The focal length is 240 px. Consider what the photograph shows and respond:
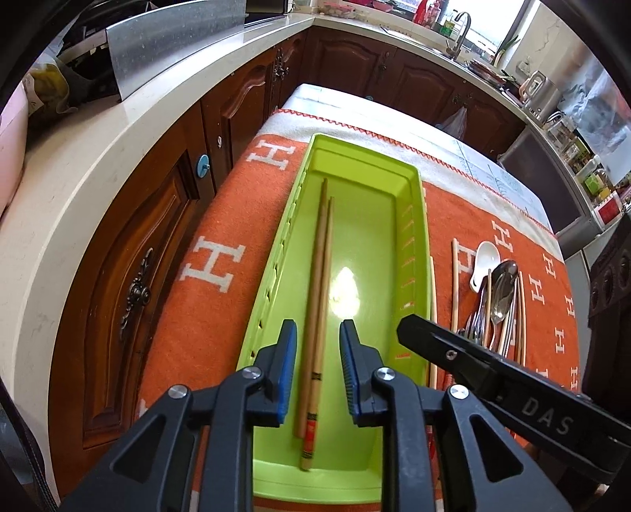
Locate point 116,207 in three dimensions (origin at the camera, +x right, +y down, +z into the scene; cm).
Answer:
(-17.6, -5.4, 15.8)

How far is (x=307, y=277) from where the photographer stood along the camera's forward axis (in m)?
0.199

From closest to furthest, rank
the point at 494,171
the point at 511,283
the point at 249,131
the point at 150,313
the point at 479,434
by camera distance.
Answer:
the point at 479,434
the point at 511,283
the point at 150,313
the point at 494,171
the point at 249,131

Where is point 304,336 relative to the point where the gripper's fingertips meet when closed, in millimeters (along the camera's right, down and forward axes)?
(-7, 17, 48)

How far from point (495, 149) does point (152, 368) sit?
148.7 cm

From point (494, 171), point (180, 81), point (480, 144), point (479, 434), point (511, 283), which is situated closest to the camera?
point (479, 434)

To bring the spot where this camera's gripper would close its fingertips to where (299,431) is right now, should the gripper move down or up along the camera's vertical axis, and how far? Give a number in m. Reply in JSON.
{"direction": "down", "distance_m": 0.080}

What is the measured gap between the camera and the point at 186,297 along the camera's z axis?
0.568 feet

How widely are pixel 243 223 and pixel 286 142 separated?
0.133 m

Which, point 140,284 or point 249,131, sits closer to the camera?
point 140,284

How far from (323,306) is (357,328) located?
1.32 inches

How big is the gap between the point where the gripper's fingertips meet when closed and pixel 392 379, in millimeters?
63

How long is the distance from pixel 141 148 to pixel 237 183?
10.7 cm

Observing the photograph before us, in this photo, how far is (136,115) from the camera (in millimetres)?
127

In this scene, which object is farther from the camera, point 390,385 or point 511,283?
point 511,283

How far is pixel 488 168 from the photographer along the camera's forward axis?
38.6 centimetres

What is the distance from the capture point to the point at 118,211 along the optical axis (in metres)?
0.162

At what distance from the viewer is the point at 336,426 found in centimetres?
15.3

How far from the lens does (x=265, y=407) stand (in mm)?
67

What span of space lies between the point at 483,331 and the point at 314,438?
0.186 metres

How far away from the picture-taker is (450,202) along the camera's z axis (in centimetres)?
28.8

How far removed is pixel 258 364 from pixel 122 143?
18.3 centimetres

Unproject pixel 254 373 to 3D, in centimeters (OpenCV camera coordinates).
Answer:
(-2.1, 3.7, 7.8)

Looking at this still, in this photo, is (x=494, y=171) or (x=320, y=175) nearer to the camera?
(x=320, y=175)

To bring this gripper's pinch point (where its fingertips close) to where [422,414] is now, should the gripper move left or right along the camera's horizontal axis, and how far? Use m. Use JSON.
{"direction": "right", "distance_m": 0.032}

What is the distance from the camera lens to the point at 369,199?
25.3cm

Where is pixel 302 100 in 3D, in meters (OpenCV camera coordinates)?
(-0.020, -0.284, 0.340)
